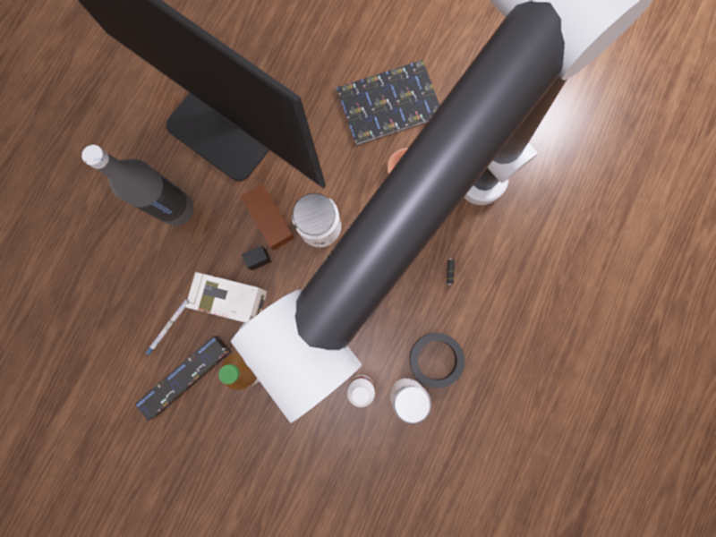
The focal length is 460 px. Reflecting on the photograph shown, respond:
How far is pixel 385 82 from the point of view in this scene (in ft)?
3.269

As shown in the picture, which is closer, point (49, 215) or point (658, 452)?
point (658, 452)

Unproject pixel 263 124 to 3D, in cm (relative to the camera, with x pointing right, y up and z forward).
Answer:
(-15.3, 23.3, 75.3)

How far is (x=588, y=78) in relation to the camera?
1000mm

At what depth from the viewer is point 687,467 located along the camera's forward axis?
89.0 centimetres

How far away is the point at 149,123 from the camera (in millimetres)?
1008

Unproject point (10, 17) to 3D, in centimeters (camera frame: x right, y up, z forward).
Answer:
(-78.5, 56.7, 104.9)

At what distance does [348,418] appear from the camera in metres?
0.916

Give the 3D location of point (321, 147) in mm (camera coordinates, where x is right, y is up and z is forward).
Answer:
(-77, 259, 992)

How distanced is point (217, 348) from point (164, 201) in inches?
11.60

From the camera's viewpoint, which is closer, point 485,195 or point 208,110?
point 485,195

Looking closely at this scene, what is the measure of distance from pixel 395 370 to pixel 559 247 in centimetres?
42.1

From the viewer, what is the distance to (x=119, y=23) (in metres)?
0.792

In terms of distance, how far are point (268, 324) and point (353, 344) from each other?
1.937ft

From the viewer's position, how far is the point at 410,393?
2.629ft

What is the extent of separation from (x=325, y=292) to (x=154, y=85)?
89.2 cm

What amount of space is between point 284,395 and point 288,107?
1.250ft

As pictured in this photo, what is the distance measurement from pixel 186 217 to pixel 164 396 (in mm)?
359

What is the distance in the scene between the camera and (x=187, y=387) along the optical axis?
0.908 m

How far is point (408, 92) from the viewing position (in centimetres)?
99.2
